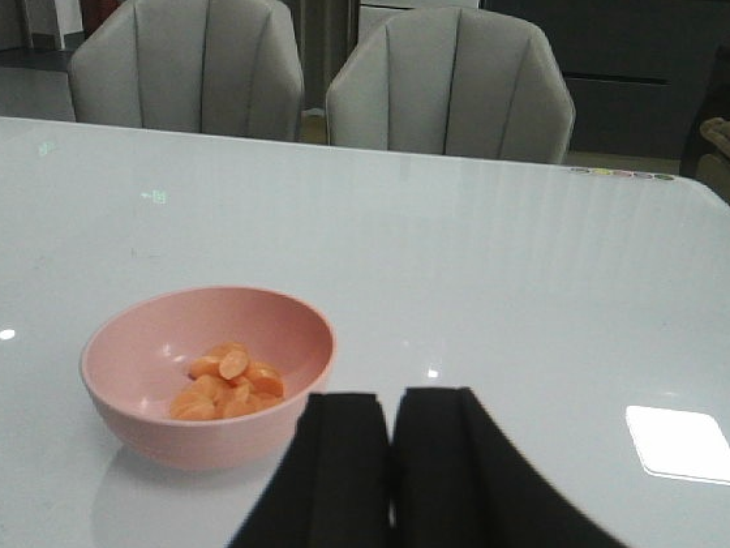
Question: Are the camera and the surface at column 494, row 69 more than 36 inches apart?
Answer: Yes

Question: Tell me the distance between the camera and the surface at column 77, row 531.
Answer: About 12.5 inches

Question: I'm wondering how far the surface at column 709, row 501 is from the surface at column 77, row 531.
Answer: About 13.1 inches

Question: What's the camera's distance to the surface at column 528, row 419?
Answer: About 16.2 inches

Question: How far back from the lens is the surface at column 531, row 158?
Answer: About 48.4 inches

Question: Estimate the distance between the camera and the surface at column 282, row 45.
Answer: About 50.7 inches

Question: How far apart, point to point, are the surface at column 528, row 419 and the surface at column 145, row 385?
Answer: About 9.4 inches

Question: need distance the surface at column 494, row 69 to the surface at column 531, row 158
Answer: About 7.6 inches

